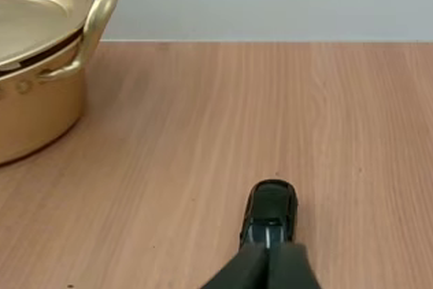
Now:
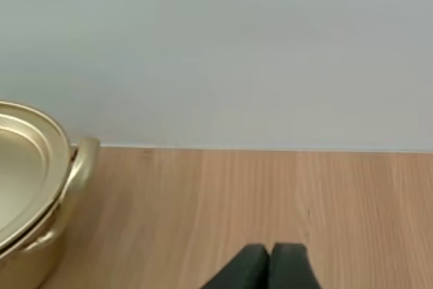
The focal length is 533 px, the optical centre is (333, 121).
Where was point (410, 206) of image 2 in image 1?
[424, 79]
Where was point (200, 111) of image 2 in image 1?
out of view
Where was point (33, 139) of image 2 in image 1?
[58, 0]
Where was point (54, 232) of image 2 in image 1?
[79, 62]
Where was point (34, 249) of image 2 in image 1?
[61, 77]
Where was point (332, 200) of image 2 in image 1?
[346, 75]
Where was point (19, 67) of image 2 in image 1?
out of view
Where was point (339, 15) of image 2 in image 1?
out of view
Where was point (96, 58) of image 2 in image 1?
out of view
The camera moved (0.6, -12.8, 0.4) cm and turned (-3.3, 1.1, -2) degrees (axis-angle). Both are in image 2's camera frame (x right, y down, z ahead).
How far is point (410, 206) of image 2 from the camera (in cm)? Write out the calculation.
Same point in image 1: (424, 79)
Lens distortion: small
Corrected for the turn = (424, 79) rotated by (3.3, -1.1, 2) degrees = (416, 51)
Shift in y = 51 - 206 = -155 px
Pixels from centre = 51 - 121 = -70 px
Depth = (focal length · move down - pixels from centre · move ahead) / shift = (533 · (-12.8) - (-70) · 0.4) / (-155) = (-6822.4 - (-28)) / (-155) = -6794.4 / (-155) = 43.8 cm
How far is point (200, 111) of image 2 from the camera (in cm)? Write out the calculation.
Same point in image 1: out of view, so can't triangulate
Estimated depth ≈ 45.0 cm
